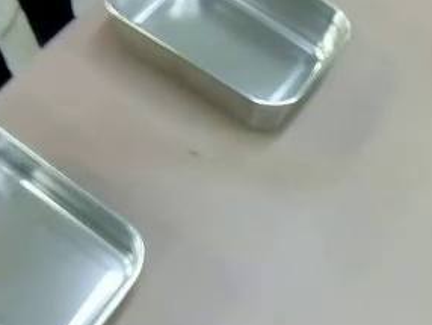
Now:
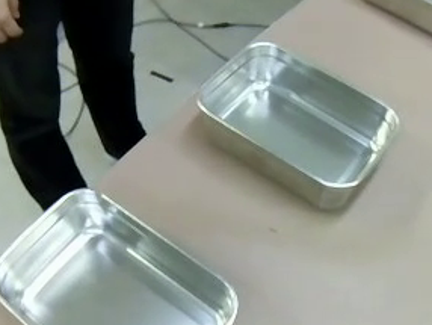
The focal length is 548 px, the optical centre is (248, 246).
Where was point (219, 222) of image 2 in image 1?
[132, 145]
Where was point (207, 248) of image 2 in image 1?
[117, 177]
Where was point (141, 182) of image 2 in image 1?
[42, 98]
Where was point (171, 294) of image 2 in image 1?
[74, 234]
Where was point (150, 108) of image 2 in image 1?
[91, 4]
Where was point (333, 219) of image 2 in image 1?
[267, 140]
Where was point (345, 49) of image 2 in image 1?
out of view
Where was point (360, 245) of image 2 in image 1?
[298, 172]
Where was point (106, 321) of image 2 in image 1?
[0, 268]
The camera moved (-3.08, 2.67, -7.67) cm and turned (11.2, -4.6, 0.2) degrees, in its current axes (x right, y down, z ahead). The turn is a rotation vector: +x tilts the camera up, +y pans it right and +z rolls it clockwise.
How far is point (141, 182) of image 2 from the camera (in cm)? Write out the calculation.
Same point in image 1: (42, 98)
Lens distortion: too large to triangulate
Depth ≈ 53.0 cm
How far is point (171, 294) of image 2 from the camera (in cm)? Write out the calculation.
Same point in image 1: (74, 234)
Lens distortion: too large to triangulate
Depth ≈ 47.3 cm
